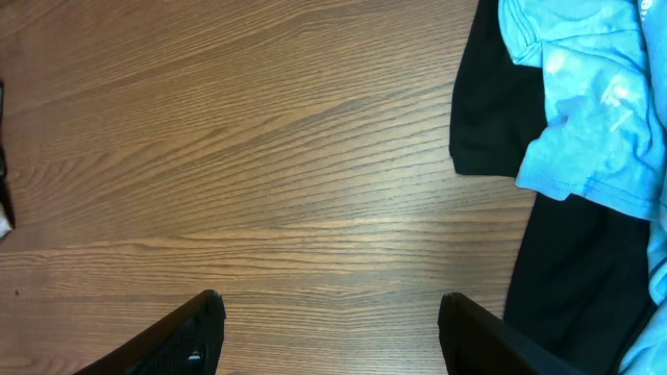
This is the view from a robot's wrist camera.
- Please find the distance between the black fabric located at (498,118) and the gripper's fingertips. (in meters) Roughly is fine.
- 0.26 m
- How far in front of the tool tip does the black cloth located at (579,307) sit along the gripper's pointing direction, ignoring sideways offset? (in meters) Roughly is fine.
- 0.14 m
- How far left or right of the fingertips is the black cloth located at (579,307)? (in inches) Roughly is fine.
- 8 in right
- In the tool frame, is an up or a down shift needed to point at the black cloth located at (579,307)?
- down
